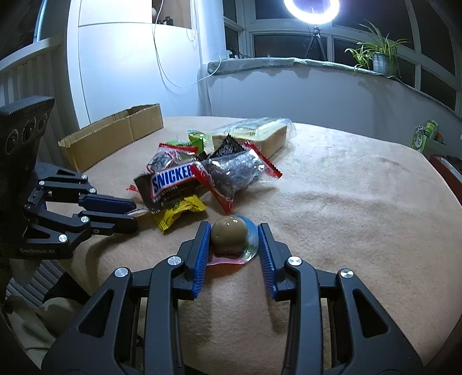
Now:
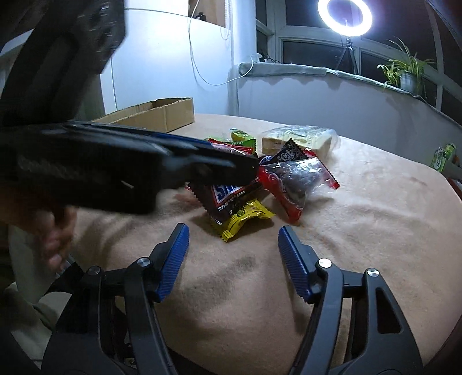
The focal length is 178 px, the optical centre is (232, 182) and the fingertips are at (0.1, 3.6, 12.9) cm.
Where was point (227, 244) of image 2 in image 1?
[164, 236]
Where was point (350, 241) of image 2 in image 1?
[286, 230]
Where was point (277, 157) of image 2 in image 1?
[216, 153]
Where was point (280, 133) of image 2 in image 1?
[227, 129]
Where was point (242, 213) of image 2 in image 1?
[177, 207]
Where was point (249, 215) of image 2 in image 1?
[182, 208]
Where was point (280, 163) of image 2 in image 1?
[214, 159]
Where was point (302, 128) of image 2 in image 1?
[255, 121]
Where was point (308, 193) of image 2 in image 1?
[238, 185]
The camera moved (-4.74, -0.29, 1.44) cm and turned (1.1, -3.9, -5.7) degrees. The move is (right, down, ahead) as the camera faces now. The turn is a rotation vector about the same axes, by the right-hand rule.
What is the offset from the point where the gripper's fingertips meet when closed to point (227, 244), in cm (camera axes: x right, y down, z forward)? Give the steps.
Match in image 1: (164, 236)
Lens distortion: too large to triangulate
Depth by eye ≈ 12.3 cm
Right of the camera ≈ -0.4 cm
Down from the camera ≈ 4.5 cm
Offset = (right, down, depth) - fingertips = (-0.4, 4.5, 12.3) - (0.1, 3.6, 12.9) = (-0.5, 0.9, -0.6) cm
Would the fingertips close on that exact spot? yes
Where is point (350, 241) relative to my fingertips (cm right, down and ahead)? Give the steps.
Match in image 1: (286, 230)
Lens distortion: too large to triangulate
Depth by eye ≈ 11.3 cm
Right of the camera ≈ 9.5 cm
Down from the camera ≈ 4.7 cm
Offset = (right, down, depth) - fingertips = (9.5, 4.7, 11.3) - (0.1, 3.6, 12.9) = (9.4, 1.1, -1.6) cm
Would the fingertips close on that exact spot? no
